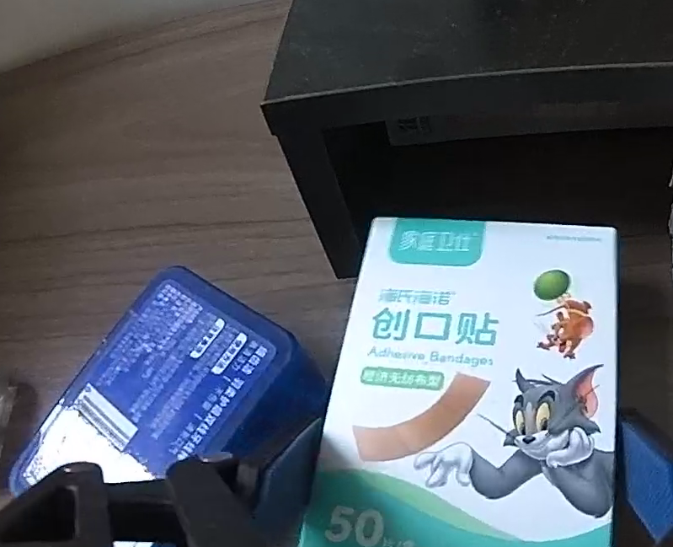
pixel of the bandage box - (471, 400)
the black stand at (627, 38) depth from viewpoint - 140 millimetres
viewer distance to the spot at (136, 29) - 375 millimetres
the blue case at (182, 367) z distance from camera - 166 millimetres
